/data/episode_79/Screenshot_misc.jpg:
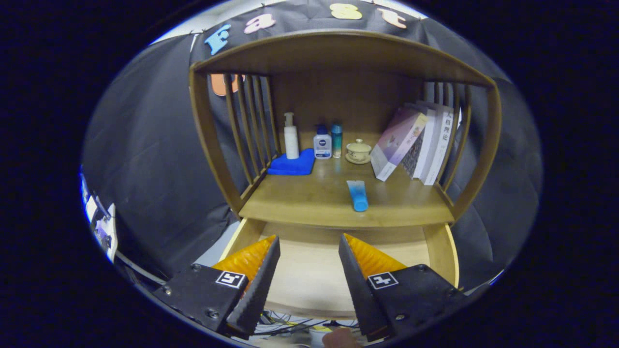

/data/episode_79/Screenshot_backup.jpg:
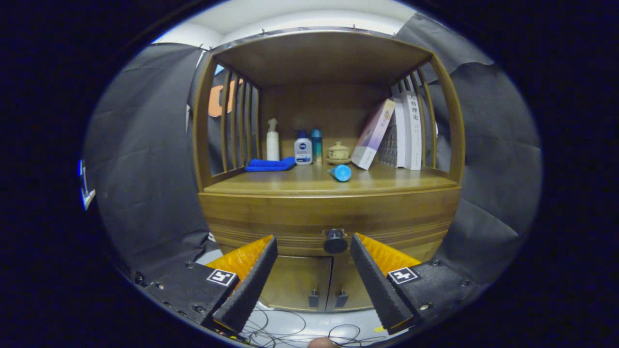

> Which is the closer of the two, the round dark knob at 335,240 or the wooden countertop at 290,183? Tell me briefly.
Closer: the round dark knob
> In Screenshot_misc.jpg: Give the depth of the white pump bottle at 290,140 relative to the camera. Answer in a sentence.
I'd say 51.3 centimeters.
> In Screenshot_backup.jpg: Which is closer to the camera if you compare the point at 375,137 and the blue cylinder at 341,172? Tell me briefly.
The blue cylinder at 341,172, by the look of it.
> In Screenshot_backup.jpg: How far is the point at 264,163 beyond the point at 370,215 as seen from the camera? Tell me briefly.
Roughly 20.8 centimeters farther from the camera.
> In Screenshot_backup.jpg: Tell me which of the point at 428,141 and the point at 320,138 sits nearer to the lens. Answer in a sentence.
The point at 428,141 is closer.
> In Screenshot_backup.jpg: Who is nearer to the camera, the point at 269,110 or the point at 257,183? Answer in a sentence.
The point at 257,183 is closest.
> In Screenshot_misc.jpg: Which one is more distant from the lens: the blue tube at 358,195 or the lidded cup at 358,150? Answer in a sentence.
It would be the lidded cup.
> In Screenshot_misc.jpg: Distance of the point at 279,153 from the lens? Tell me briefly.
Maybe 57.9 centimeters.
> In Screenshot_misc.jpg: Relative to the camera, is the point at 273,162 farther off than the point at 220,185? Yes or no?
yes
